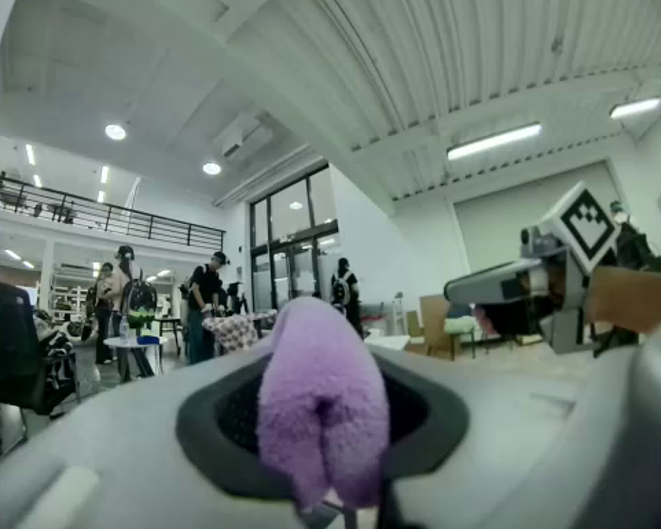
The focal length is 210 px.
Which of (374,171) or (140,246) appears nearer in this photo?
(374,171)

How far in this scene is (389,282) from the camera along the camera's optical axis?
4.227 metres

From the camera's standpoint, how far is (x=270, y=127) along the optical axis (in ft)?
15.759

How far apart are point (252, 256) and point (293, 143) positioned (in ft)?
12.587

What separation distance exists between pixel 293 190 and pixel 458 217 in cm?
455.5

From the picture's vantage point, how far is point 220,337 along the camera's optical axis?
225.1cm

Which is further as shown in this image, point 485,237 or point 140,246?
point 140,246

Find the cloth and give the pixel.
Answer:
(322,406)

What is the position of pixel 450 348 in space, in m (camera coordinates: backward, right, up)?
(-3.431, 2.154, -1.534)

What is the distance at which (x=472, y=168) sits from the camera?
3.116 m

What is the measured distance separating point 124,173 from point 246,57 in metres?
7.366

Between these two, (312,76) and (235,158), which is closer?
(312,76)

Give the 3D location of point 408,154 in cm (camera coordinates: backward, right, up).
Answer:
(-262.2, 113.2, 152.7)

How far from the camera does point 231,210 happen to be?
7080 mm

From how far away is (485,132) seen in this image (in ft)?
7.071

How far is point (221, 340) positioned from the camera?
225.2cm

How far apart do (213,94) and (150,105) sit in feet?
5.772

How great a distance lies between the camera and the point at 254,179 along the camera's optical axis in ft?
19.304
